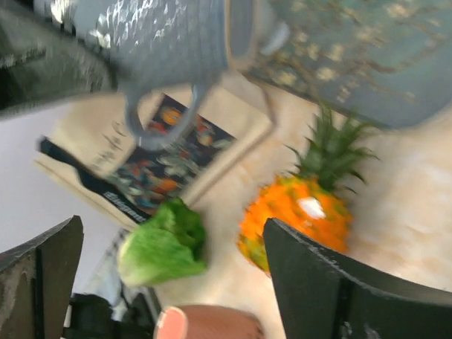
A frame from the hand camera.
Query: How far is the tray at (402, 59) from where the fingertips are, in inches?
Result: Measured at the fingertips, my distance to the tray at (402, 59) is 14.3 inches.
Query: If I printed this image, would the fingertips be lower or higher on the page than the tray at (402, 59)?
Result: In the image, the fingertips appear lower than the tray at (402, 59).
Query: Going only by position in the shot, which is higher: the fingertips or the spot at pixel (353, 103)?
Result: In the shot, the spot at pixel (353, 103) appears higher than the fingertips.
